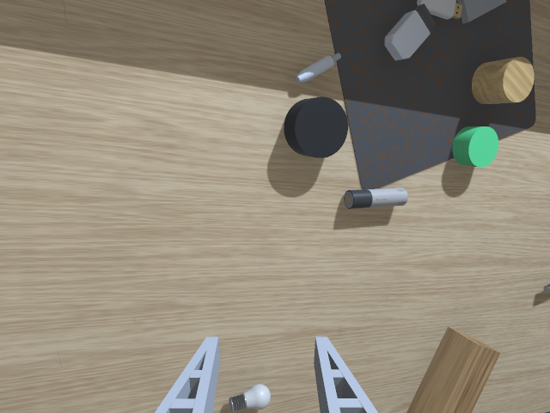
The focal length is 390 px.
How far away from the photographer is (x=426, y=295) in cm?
45.7

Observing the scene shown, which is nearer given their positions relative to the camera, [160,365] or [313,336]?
[160,365]

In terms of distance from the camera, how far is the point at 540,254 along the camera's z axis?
0.520 m

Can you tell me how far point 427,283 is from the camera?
453 mm

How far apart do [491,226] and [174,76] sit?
1.330 feet

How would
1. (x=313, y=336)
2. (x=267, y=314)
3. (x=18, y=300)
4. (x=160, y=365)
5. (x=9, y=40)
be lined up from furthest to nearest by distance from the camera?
(x=313, y=336), (x=267, y=314), (x=160, y=365), (x=18, y=300), (x=9, y=40)

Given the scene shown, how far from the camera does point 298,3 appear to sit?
333 millimetres

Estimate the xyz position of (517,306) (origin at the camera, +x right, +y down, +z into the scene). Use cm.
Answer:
(32.8, 13.5, 52.4)

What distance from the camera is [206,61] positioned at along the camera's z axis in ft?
1.032

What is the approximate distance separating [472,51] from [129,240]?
39.2 centimetres

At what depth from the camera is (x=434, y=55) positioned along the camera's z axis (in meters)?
0.395

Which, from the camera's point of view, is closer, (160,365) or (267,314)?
(160,365)

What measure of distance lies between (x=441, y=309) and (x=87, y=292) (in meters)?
0.390

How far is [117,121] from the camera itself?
299 millimetres

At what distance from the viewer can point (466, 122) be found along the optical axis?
427 millimetres

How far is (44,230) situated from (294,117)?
217mm

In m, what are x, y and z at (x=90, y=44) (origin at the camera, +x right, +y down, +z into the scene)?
(-0.134, -0.118, 0.282)

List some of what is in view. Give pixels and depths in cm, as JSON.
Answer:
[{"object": "cylinder", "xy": [475, 146], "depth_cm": 41.0}, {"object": "battery", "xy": [375, 198], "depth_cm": 38.0}, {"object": "bulb", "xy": [251, 398], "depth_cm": 37.2}, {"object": "plug", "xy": [317, 68], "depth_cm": 33.9}, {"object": "cap", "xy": [315, 127], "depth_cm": 33.5}]
